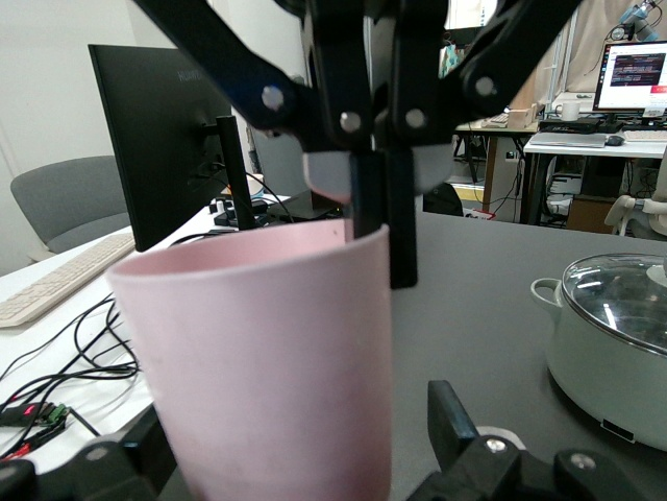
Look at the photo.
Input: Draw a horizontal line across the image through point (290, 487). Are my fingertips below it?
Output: No
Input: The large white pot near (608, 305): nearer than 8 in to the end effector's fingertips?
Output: No
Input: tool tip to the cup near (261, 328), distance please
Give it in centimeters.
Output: 9.6 cm
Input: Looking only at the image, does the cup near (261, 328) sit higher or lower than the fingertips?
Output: Higher
